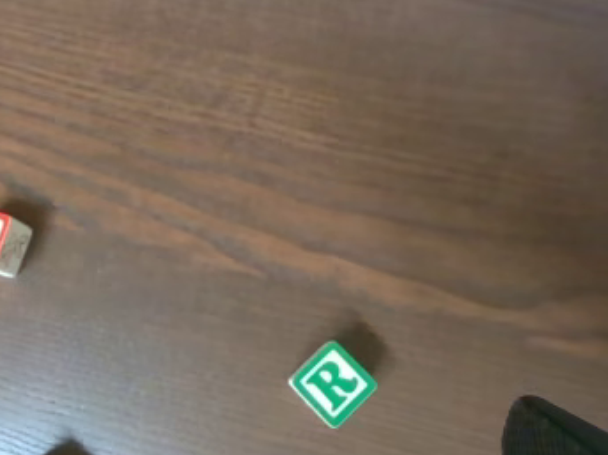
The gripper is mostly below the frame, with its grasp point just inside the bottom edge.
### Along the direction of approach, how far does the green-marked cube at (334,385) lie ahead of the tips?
14.4 centimeters

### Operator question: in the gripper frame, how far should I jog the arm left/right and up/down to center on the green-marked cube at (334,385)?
right 5.2 centimeters, down 10.5 centimeters

